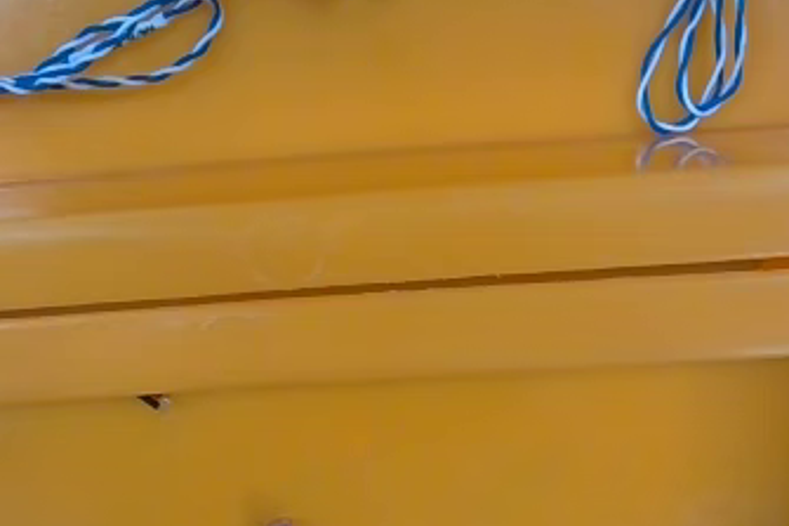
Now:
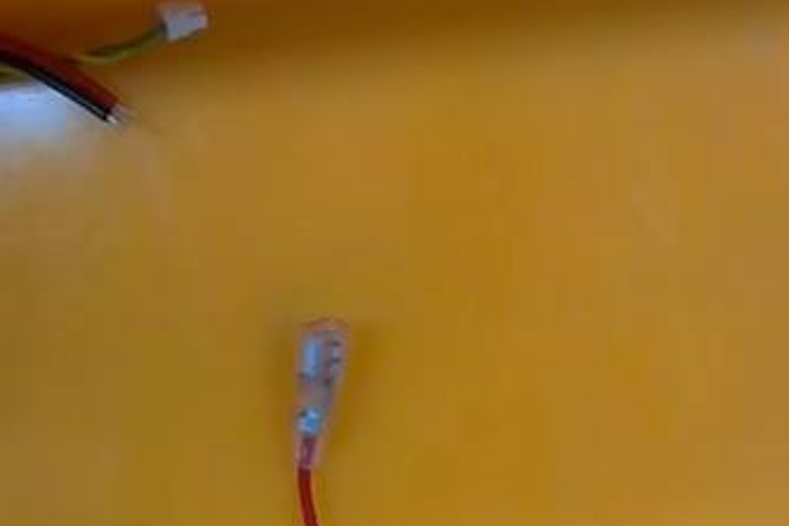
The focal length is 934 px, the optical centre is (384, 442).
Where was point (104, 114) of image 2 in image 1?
[155, 405]
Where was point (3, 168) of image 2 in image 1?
[93, 429]
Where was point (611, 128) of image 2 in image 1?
[443, 422]
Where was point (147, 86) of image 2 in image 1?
[181, 390]
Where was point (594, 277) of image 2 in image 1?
[435, 499]
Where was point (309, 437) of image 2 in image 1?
out of view
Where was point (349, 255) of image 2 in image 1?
[295, 484]
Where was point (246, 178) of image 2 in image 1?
[237, 440]
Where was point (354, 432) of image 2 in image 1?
out of view
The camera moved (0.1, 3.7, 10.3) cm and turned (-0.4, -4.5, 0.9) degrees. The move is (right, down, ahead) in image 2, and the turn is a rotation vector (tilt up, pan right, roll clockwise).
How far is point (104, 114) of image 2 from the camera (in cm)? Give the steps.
In image 1: (155, 405)
Lens distortion: small
With the camera's turn undone = (155, 405) rotated by (0.4, 4.5, -0.9) degrees = (231, 402)
Shift in y = 402 − 114 = 288 px
Pixels from centre = 402 − 442 = -40 px
Depth = (focal length × move down − pixels from centre × move ahead) ÷ shift = (934 × 3.7 − (-40) × 10.3) ÷ 288 = (3455.8 − (-412)) ÷ 288 = 3867.8 ÷ 288 = 13.4 cm
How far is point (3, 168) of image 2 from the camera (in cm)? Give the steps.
In image 1: (93, 429)
Lens distortion: small
With the camera's turn undone = (93, 429) rotated by (0.4, 4.5, -0.9) degrees = (171, 427)
Shift in y = 427 − 168 = 259 px
Pixels from centre = 427 − 442 = -15 px
Depth = (focal length × move down − pixels from centre × move ahead) ÷ shift = (934 × 3.7 − (-15) × 10.3) ÷ 259 = (3455.8 − (-154.5)) ÷ 259 = 3610.3 ÷ 259 = 13.9 cm
